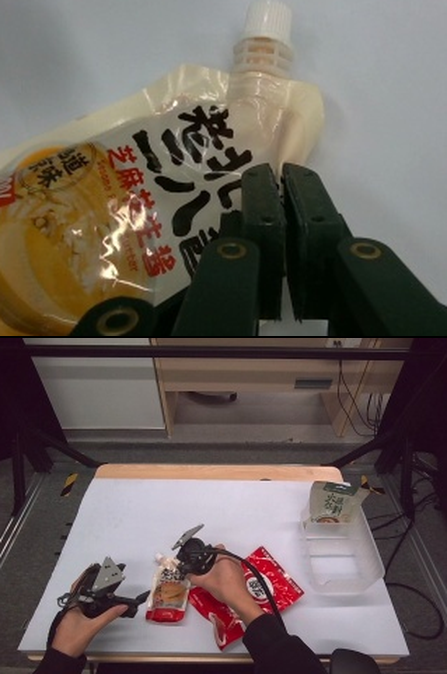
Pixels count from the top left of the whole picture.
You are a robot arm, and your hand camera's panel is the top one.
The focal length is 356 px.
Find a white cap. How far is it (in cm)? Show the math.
Location: (264, 17)
Endpoints: (247, 16), (289, 25)
Span in the image = √((289 − 247)² + (25 − 16)²) = 43 px
Actual span ≈ 1.6 cm
Distance from the camera = focal length × actual span / span in the image = 356 × 1.6 / 43 = 13.2 cm
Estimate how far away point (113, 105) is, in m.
0.138
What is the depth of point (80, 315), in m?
0.091
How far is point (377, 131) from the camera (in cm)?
12.8
